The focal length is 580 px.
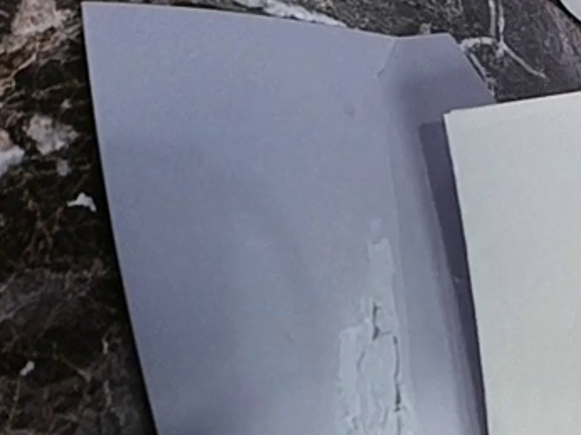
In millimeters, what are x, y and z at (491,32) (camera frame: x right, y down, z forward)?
(87, -82, 234)

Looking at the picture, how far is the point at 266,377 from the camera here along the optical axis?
135 millimetres

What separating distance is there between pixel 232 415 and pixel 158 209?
50 mm

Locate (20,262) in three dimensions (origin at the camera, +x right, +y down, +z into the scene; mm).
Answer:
(-53, 8, 104)

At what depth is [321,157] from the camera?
6.22 inches

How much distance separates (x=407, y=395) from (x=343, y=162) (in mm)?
72

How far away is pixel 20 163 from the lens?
0.107 metres

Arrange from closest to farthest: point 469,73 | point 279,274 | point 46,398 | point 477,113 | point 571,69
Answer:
point 46,398 < point 279,274 < point 477,113 < point 469,73 < point 571,69

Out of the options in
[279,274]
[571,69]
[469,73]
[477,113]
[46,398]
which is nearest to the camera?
[46,398]

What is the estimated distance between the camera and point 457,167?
17.0 centimetres

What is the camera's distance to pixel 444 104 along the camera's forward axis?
201mm

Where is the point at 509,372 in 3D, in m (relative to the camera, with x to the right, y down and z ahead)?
(0.071, 0.050, 0.174)

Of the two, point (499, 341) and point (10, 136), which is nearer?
point (10, 136)

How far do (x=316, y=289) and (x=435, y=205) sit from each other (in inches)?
2.41

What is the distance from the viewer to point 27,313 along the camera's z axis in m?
0.103

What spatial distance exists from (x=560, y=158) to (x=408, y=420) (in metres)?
0.091

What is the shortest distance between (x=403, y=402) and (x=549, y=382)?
50 millimetres

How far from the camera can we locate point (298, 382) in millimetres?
142

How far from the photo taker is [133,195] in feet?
0.399

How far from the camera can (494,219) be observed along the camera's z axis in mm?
168

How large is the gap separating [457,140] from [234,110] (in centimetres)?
7.0

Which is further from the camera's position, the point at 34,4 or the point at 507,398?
the point at 507,398

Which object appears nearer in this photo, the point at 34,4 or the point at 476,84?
the point at 34,4
